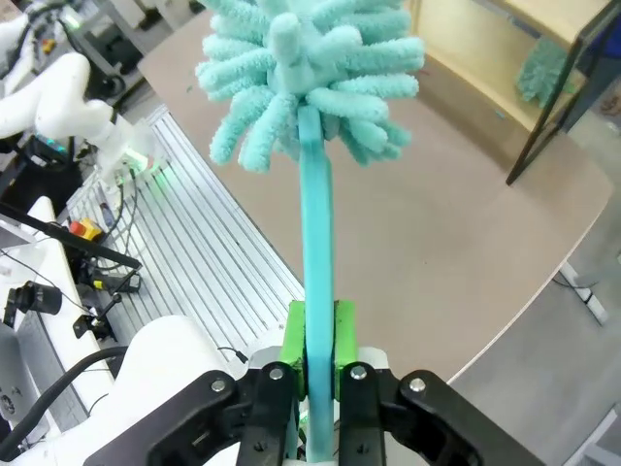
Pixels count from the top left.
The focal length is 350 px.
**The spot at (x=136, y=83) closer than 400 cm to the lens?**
yes

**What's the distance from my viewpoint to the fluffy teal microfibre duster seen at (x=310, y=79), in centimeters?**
about 10.2 cm

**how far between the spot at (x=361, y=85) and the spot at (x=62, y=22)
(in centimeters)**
about 237.4 cm

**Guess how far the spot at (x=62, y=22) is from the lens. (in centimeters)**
about 142.9 cm

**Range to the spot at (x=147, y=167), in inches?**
about 37.3 in

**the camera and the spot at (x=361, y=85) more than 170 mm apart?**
no

